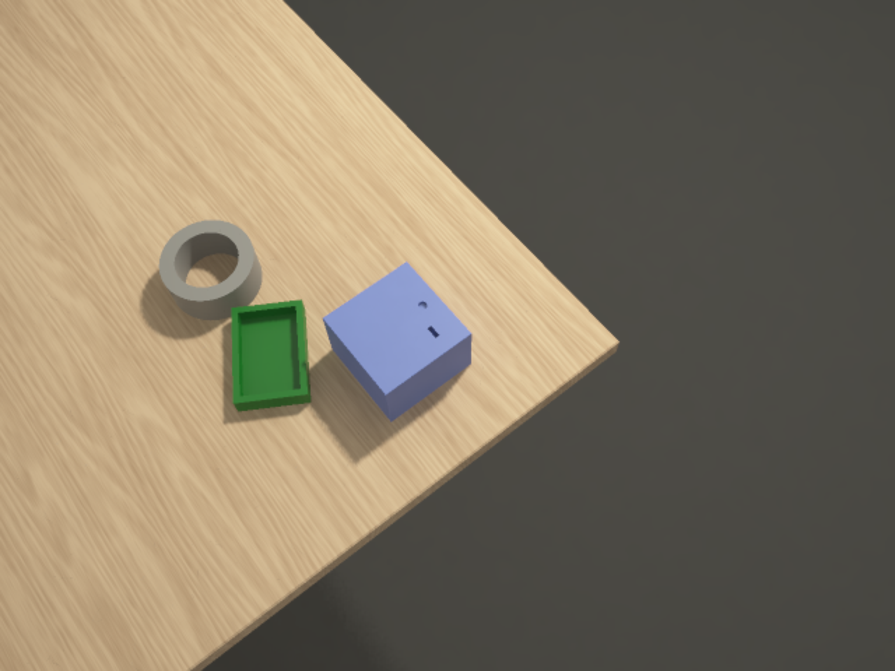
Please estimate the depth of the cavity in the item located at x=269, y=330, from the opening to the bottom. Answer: 0.7 inches
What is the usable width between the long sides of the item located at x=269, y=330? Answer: 2.7 inches
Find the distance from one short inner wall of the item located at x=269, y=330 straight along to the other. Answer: 4.2 inches
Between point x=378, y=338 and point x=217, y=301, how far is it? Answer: 8.2 inches
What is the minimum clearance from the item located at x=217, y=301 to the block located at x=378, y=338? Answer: 4.7 inches
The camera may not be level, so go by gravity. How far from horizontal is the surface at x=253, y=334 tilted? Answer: 0 degrees
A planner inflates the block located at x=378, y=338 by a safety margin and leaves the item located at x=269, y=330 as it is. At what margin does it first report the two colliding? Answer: 1.1 inches
